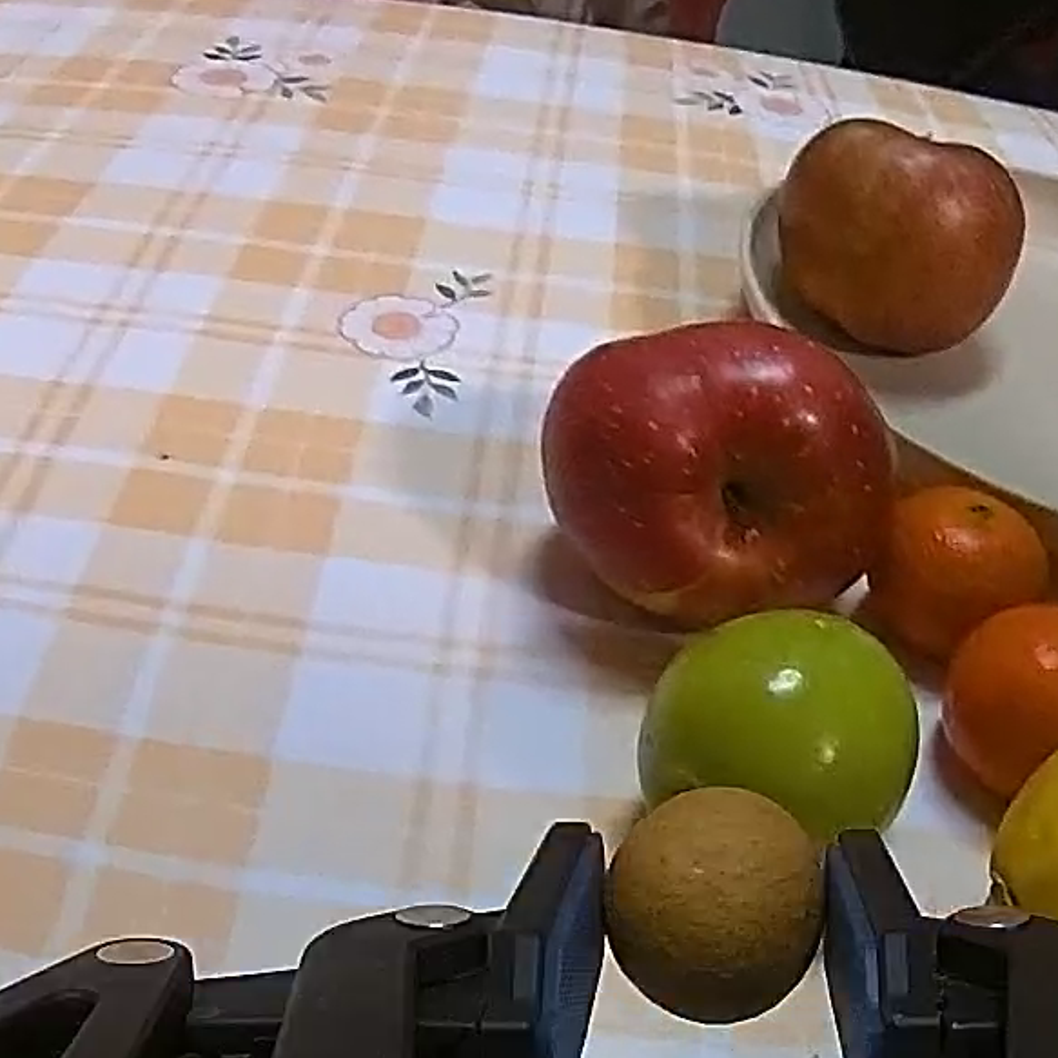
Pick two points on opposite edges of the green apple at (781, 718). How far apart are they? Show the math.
Actual size ≈ 4.3 cm
Endpoints: (655, 689), (917, 749)
Size in pixels = √((917 − 655)² + (749 − 689)²) = 269 px
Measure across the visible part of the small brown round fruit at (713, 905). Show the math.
Actual size ≈ 2.6 cm
Endpoints: (713, 788), (713, 1022)
Size in pixels = 1022 − 788 = 234 px
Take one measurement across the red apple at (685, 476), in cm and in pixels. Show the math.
Actual size ≈ 6.6 cm
Endpoints: (551, 501), (888, 440)
Size in pixels = √((888 − 551)² + (501 − 440)²) = 342 px
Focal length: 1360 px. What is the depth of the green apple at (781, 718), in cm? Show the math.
Distance from the camera = focal length × actual size ÷ size in pixels = 1360 × 4.3 ÷ 269 = 21.7 cm
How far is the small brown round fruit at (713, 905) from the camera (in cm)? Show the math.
Distance from the camera = focal length × actual size ÷ size in pixels = 1360 × 2.6 ÷ 234 = 15.1 cm
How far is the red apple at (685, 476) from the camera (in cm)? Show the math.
Distance from the camera = focal length × actual size ÷ size in pixels = 1360 × 6.6 ÷ 342 = 26.2 cm
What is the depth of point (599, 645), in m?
0.270
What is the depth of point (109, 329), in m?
0.321
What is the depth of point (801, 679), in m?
0.212
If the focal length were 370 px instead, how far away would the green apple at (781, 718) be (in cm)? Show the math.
Distance from the camera = focal length × actual size ÷ size in pixels = 370 × 4.3 ÷ 269 = 5.9 cm
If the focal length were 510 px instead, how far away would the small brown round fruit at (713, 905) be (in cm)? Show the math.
Distance from the camera = focal length × actual size ÷ size in pixels = 510 × 2.6 ÷ 234 = 5.7 cm
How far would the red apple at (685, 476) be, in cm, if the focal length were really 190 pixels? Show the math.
Distance from the camera = focal length × actual size ÷ size in pixels = 190 × 6.6 ÷ 342 = 3.7 cm
